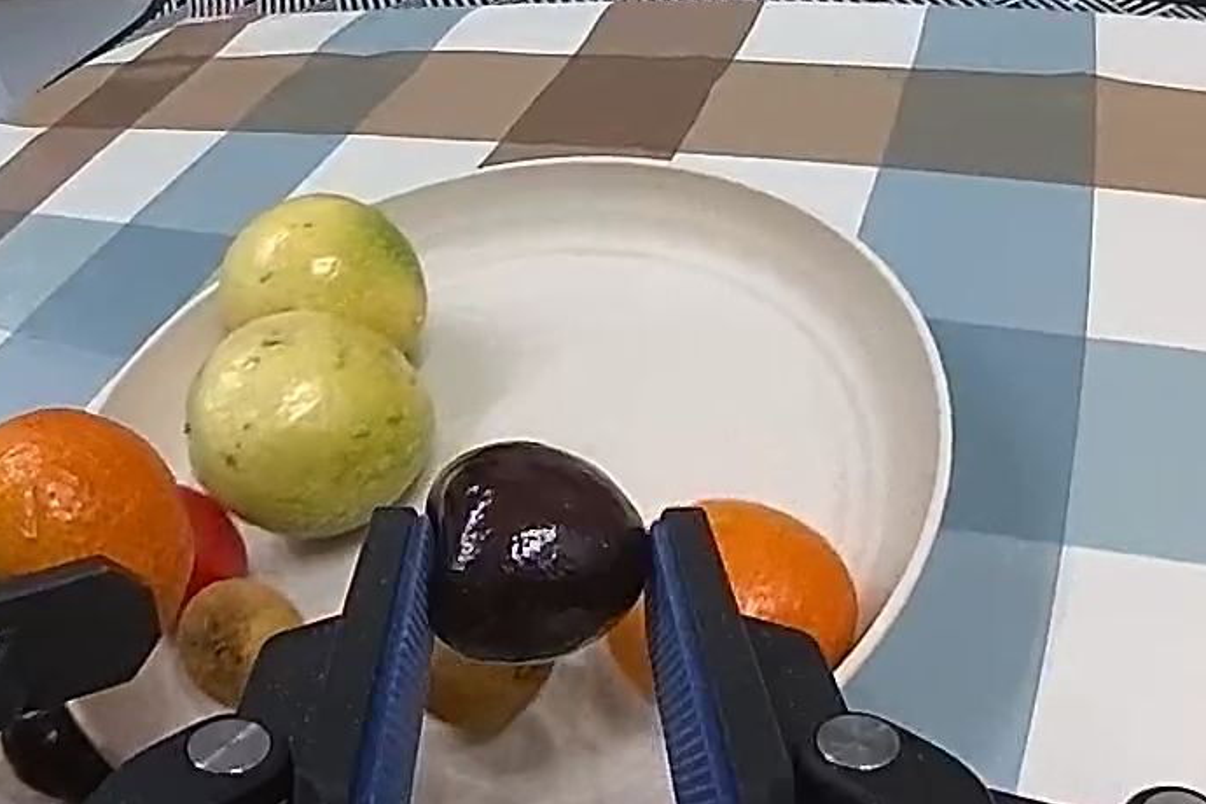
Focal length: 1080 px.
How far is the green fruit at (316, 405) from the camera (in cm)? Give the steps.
Actual size ≈ 5.6 cm
Edges: (258, 524), (357, 325)
Size in the image = √((357 − 258)² + (524 − 325)²) = 222 px
Distance from the camera = focal length × actual size ÷ size in the image = 1080 × 5.6 ÷ 222 = 27.2 cm
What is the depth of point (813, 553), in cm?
20.2
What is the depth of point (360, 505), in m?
0.26
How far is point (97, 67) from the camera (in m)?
0.66
